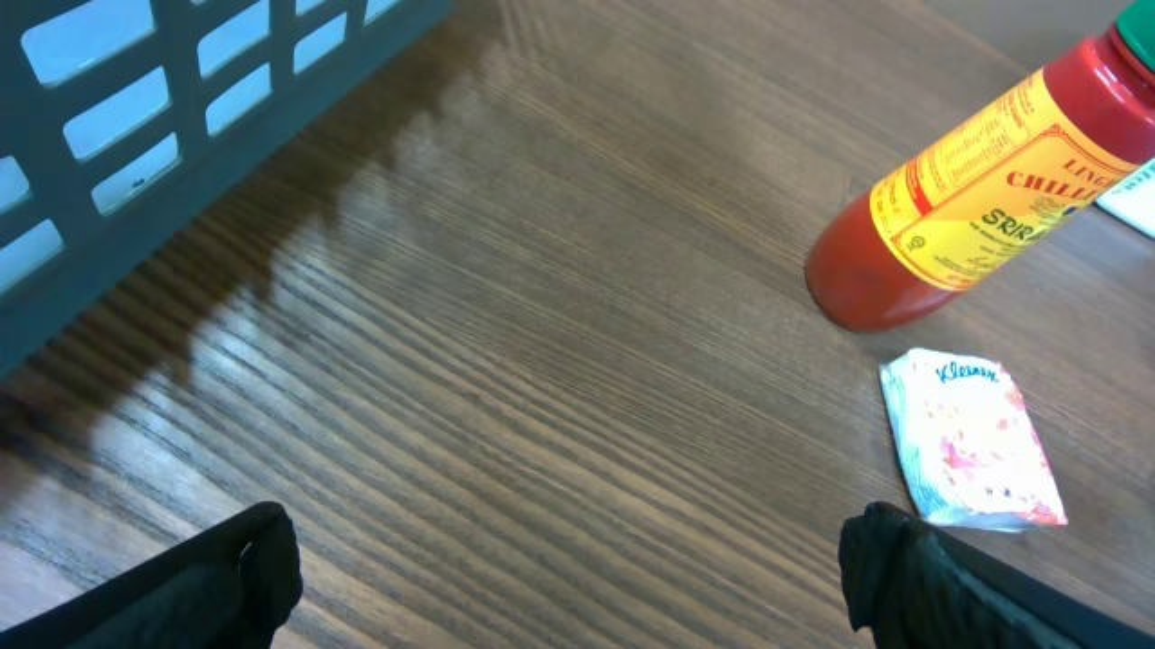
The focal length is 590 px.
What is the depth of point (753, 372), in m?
0.253
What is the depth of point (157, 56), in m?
0.128
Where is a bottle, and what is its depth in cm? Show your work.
Position in the image: (1020, 168)
Opposite edges: (965, 123), (1044, 235)
Apparent size = sqrt((1044 - 965)**2 + (235 - 123)**2) = 137 px
Actual size ~ 5.1 cm
Distance = focal length * actual size / apparent size = 590 * 5.1 / 137 = 22.0 cm
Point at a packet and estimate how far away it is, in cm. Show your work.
Position in the image: (977, 469)
Opposite edges: (934, 351), (997, 528)
Apparent size = sqrt((997 - 934)**2 + (528 - 351)**2) = 188 px
Actual size ~ 7.6 cm
Distance = focal length * actual size / apparent size = 590 * 7.6 / 188 = 23.9 cm
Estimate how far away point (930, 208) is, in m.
0.227
